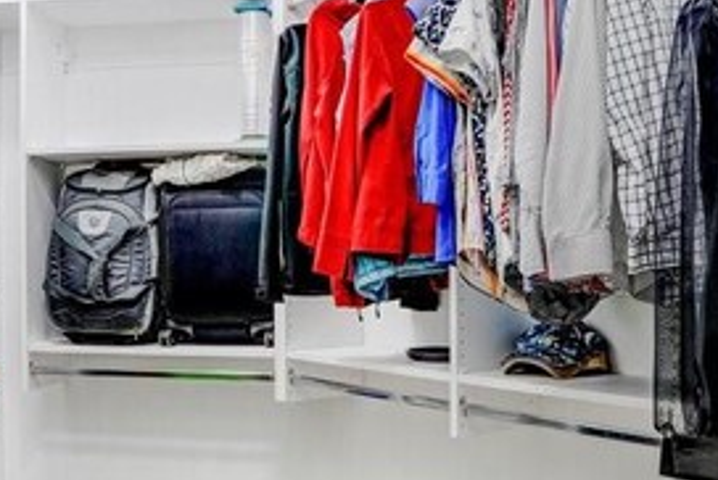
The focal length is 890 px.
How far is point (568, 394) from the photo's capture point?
1621mm

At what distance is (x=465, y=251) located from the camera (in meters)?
1.63

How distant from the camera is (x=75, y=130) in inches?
106

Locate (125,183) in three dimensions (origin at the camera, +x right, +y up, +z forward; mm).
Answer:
(-669, 161, 2484)

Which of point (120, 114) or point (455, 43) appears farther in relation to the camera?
point (120, 114)

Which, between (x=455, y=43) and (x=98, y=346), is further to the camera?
(x=98, y=346)

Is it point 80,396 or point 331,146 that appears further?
point 80,396

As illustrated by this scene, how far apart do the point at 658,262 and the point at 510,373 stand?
2.10ft

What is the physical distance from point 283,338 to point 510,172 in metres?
0.99

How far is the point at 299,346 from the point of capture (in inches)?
93.0

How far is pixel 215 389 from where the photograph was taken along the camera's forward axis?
2.63m

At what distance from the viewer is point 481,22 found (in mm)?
1594

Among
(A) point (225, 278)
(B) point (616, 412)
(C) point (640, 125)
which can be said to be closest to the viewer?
(C) point (640, 125)

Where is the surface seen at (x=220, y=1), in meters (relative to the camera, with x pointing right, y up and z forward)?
(-0.39, 0.67, 2.48)

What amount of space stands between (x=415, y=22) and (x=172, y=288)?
3.47ft

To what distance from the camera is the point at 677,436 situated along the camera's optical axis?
3.63 ft

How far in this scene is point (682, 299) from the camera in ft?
3.67

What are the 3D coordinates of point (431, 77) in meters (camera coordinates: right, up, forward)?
(0.13, 0.30, 1.68)

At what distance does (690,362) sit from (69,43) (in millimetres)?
2187

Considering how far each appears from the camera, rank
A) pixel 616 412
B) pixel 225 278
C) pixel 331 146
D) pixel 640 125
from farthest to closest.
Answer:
pixel 225 278, pixel 331 146, pixel 616 412, pixel 640 125

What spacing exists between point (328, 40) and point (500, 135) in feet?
2.02

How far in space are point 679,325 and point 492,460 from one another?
110 centimetres

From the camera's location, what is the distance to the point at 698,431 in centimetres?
108
